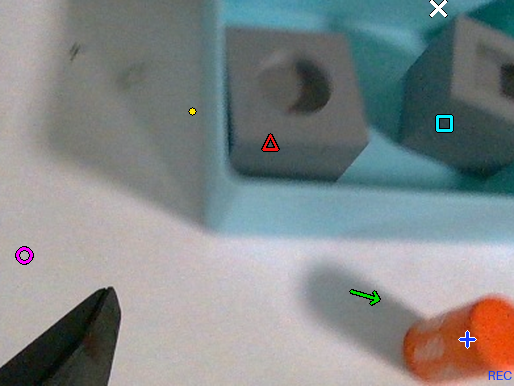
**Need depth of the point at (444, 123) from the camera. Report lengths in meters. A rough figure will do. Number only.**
0.41

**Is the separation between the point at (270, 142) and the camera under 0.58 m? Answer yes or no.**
yes

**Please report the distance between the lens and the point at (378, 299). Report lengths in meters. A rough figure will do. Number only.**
0.39

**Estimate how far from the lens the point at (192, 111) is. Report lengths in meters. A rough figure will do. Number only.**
0.41

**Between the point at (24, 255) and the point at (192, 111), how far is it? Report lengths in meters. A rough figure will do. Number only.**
0.16

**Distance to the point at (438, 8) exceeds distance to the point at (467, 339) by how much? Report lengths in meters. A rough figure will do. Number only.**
0.18

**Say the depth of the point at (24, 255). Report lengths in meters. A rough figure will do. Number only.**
0.34

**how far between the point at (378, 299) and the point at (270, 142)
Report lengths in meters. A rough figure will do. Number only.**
0.15

